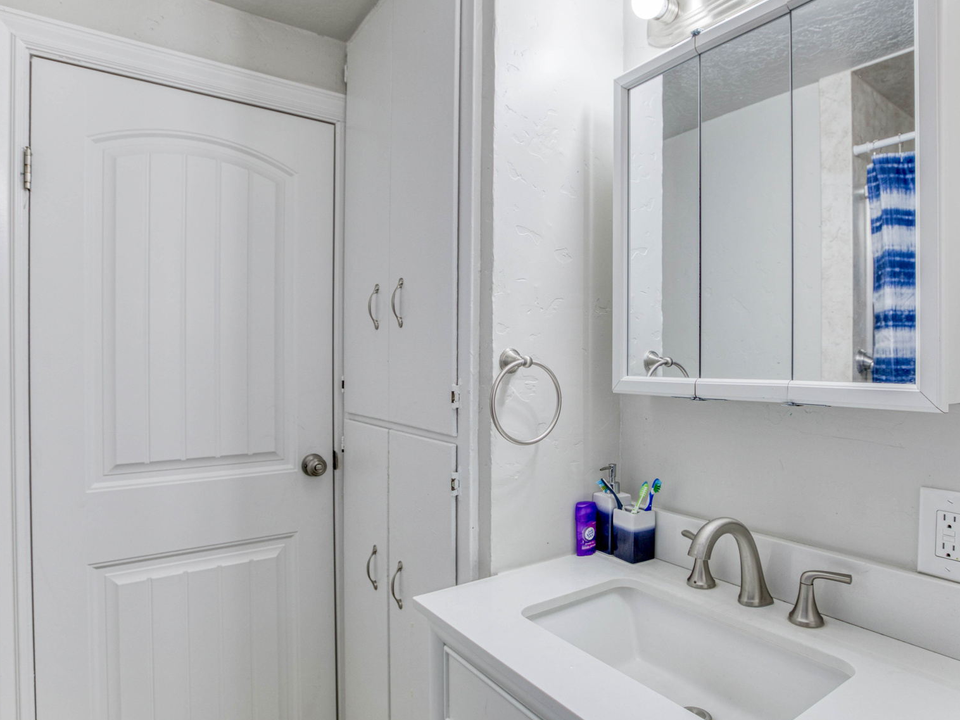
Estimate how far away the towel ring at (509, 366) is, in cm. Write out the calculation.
Edges: (516, 349), (516, 444)
Real span ≈ 17.9 cm
Apparent span = 444 - 349 = 95 px
Focal length ≈ 620 px
Depth = focal length * real span / apparent span = 620 * 17.9 / 95 = 116.8 cm
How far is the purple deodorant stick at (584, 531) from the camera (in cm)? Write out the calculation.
Edges: (585, 501), (585, 555)
Real span ≈ 11.1 cm
Apparent span = 555 - 501 = 54 px
Depth = focal length * real span / apparent span = 620 * 11.1 / 54 = 127.4 cm
